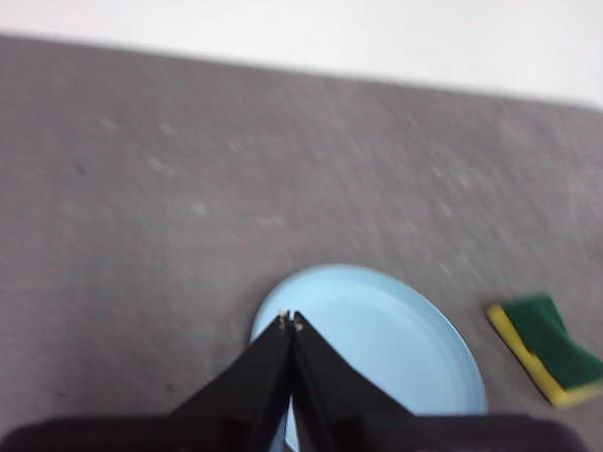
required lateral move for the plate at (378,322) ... Right
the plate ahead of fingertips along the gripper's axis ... 28.0 cm
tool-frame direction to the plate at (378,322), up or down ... Down
